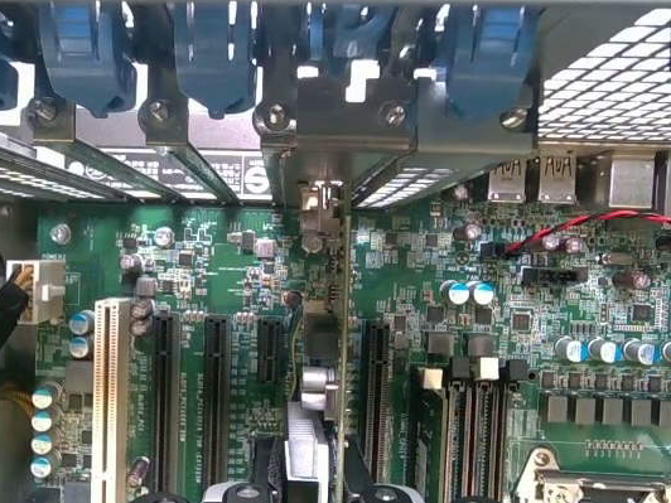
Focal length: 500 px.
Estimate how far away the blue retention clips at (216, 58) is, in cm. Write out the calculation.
Real size ≈ 1.2 cm
Opposite edges: (176, 61), (253, 56)
Apparent size = √((253 − 176)² + (61 − 56)²) = 77 px
Distance = focal length × real size ÷ apparent size = 500 × 1.2 ÷ 77 = 7.8 cm
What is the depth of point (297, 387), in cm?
19.5
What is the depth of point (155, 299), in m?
0.199
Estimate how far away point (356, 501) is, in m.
0.098
